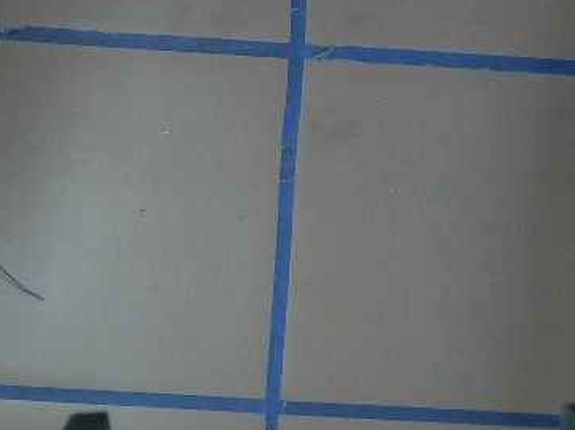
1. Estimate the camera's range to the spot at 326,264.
492 mm
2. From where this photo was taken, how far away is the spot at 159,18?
460 mm
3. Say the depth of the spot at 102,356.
501 mm
